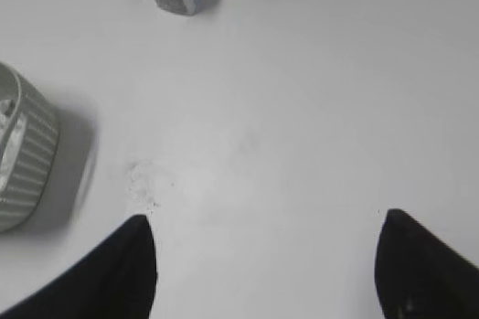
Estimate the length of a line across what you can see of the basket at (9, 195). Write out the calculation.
True size ~ 12.9 cm
Edge pixels: (18, 74), (18, 223)
Size in the image = 223 - 74 = 149 px
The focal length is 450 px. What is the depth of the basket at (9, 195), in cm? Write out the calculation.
Distance = focal length * true size / size in the image = 450 * 12.9 / 149 = 39.0 cm
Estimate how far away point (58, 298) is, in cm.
8.0
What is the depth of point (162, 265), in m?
0.398
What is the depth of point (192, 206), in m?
0.410
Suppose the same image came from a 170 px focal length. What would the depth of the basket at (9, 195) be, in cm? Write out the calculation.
Distance = focal length * true size / size in the image = 170 * 12.9 / 149 = 14.7 cm
